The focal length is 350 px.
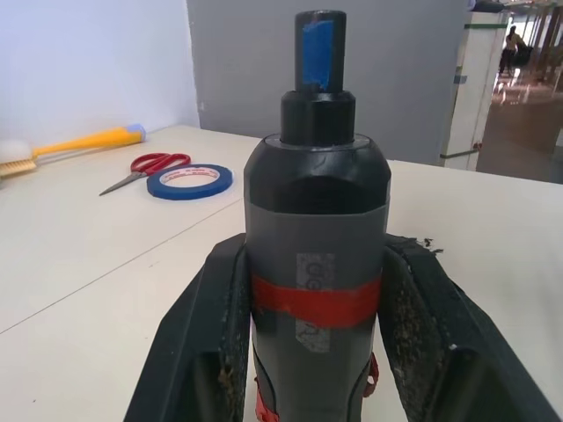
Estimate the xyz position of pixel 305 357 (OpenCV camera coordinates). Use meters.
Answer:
(0.006, 0.034, 0.081)

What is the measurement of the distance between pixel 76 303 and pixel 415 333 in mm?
252

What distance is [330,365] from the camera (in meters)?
0.082

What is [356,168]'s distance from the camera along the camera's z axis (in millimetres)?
69

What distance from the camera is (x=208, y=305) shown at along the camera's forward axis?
0.215 ft

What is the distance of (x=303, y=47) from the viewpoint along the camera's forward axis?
71 mm

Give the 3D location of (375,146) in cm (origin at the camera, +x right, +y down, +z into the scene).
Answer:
(2.1, -1.5, 7.7)

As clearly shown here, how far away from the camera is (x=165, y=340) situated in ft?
0.207

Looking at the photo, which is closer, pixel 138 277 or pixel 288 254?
pixel 288 254

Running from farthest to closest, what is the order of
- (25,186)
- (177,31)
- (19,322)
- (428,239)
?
(177,31), (25,186), (428,239), (19,322)

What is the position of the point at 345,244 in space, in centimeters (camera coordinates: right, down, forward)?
(1.3, 0.6, 7.1)

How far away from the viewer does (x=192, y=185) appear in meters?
0.446

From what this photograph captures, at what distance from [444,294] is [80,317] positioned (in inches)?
9.55

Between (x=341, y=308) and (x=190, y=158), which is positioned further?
(x=190, y=158)

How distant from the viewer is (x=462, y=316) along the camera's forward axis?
0.063m

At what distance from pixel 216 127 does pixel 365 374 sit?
0.775 meters

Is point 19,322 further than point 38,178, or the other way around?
point 38,178

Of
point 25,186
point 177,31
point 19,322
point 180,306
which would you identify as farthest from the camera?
point 177,31

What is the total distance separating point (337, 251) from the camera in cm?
7.1

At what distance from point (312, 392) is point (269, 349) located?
15mm

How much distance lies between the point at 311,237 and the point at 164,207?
352 mm

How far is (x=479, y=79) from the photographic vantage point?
1.094 m

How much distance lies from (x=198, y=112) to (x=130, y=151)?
0.867 ft
